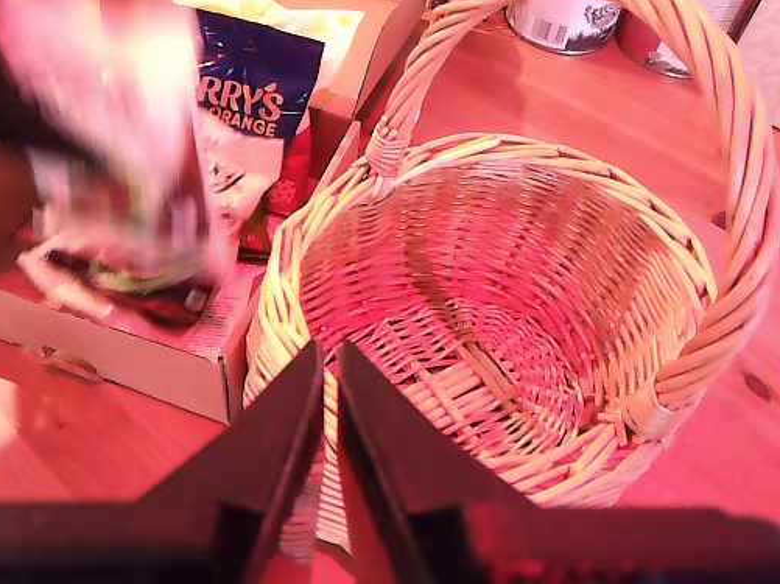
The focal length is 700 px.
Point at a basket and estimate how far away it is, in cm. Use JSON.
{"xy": [495, 304], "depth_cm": 41.9}
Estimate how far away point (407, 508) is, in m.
0.08
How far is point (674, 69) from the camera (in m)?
0.60
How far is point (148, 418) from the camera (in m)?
0.38
